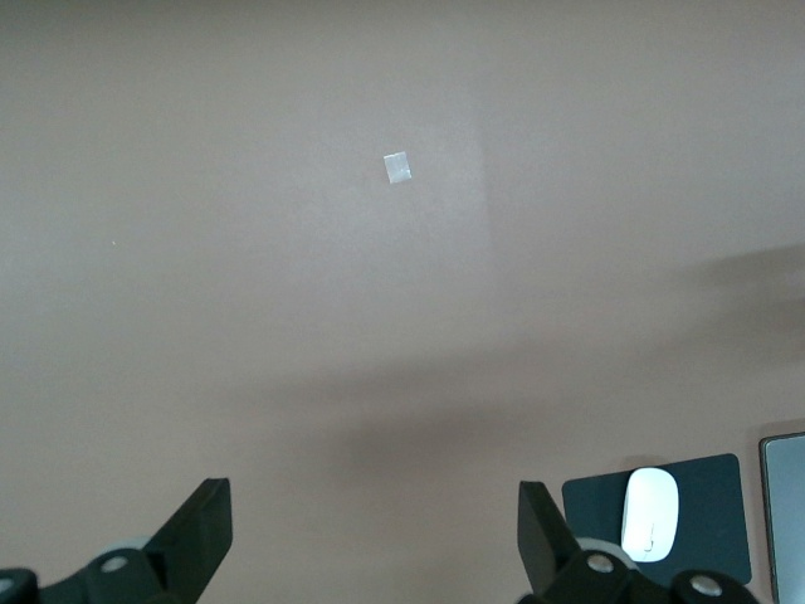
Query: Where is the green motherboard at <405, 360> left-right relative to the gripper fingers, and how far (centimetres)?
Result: not in the image
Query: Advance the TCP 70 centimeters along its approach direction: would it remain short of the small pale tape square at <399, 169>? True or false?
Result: false
